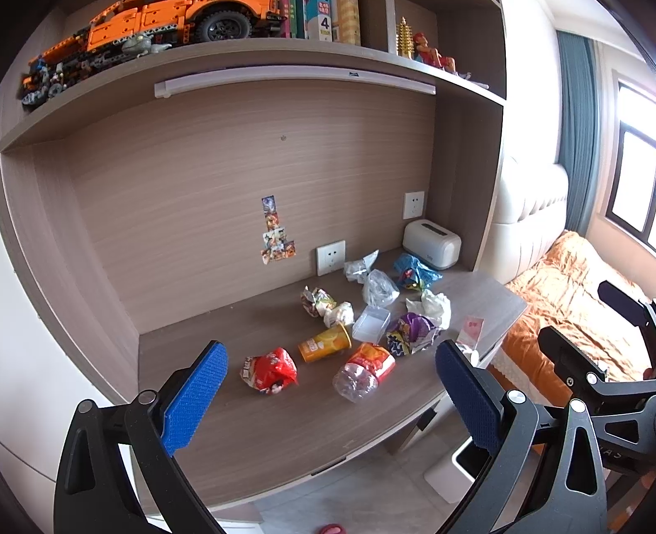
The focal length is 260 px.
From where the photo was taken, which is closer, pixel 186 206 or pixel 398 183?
pixel 186 206

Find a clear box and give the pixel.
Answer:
(371, 325)

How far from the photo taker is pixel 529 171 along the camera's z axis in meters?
0.828

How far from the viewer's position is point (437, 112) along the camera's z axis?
604mm

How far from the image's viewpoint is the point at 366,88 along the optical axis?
48.9 centimetres

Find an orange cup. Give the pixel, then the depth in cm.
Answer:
(324, 344), 44.0 cm

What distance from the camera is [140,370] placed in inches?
16.15

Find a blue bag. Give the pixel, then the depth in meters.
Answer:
(415, 273), 0.585 meters

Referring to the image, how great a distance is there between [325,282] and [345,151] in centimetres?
33.2

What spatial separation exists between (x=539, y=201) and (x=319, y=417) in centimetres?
137.0

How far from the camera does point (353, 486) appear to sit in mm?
767

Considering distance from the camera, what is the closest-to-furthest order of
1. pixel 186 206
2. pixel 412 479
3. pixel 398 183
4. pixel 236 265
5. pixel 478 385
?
pixel 478 385 < pixel 186 206 < pixel 236 265 < pixel 398 183 < pixel 412 479

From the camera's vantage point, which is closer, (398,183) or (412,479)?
(398,183)

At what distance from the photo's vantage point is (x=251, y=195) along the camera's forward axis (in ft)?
1.641

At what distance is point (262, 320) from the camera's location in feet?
1.817

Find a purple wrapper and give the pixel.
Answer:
(411,333)

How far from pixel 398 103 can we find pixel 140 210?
0.646 meters

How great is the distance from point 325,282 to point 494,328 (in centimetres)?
44.6

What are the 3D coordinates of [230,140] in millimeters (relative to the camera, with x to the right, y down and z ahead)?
(-185, -243, 421)

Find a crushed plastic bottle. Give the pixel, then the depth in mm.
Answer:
(363, 373), 383 mm

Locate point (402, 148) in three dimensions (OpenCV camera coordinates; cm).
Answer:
(20.3, -32.4, 62.6)

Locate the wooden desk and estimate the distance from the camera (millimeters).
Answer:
(262, 437), 326 millimeters

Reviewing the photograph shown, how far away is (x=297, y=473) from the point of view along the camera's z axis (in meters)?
0.278
